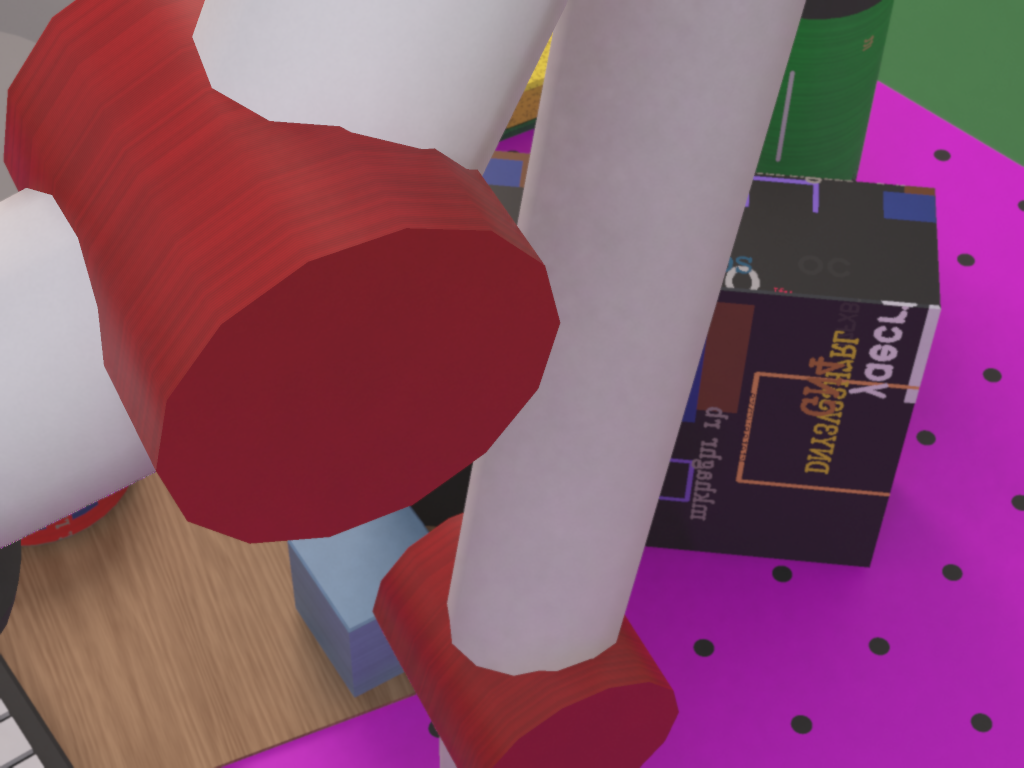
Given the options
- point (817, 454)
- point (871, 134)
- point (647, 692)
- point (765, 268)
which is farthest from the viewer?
point (871, 134)

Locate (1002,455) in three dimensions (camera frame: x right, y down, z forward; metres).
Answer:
(0.207, 0.030, 0.837)

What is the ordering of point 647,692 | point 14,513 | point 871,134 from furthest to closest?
1. point 871,134
2. point 647,692
3. point 14,513

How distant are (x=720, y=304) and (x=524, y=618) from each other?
219 mm

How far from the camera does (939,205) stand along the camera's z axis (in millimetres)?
931

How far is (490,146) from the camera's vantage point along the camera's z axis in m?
0.29

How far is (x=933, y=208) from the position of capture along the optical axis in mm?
705

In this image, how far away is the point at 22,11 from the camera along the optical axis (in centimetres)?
99.3

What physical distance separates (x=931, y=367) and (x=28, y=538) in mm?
390

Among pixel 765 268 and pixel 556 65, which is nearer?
pixel 556 65

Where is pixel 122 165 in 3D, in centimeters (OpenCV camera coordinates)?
(-5.3, -3.0, 27.1)

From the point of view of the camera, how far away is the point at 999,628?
0.78 metres

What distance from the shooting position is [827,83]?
81.2 centimetres

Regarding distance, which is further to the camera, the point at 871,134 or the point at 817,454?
the point at 871,134

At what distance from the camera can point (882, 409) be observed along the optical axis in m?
0.72

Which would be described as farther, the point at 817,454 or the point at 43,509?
the point at 817,454

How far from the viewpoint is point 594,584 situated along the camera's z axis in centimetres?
48.8

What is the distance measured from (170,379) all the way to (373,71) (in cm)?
4.9

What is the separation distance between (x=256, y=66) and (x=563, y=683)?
0.27 meters

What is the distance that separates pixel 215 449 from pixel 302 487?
0.02 metres

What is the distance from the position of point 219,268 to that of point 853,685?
0.55m

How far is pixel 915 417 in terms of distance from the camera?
849mm

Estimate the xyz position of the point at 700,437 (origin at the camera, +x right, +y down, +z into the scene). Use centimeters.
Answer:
(7.1, 2.0, 74.3)
